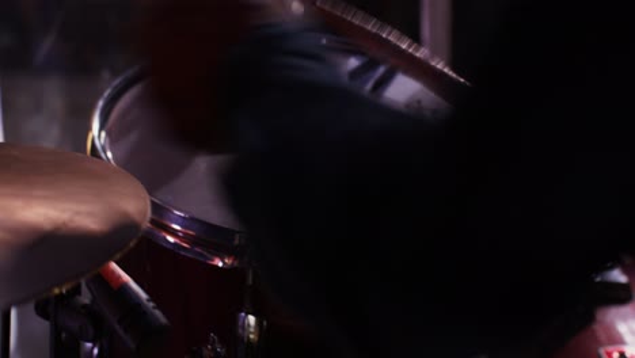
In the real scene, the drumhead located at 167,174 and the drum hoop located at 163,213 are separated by 0.12 m, point to point.
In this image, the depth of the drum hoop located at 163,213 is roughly 1.33 m.
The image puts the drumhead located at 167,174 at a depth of 1.44 m.
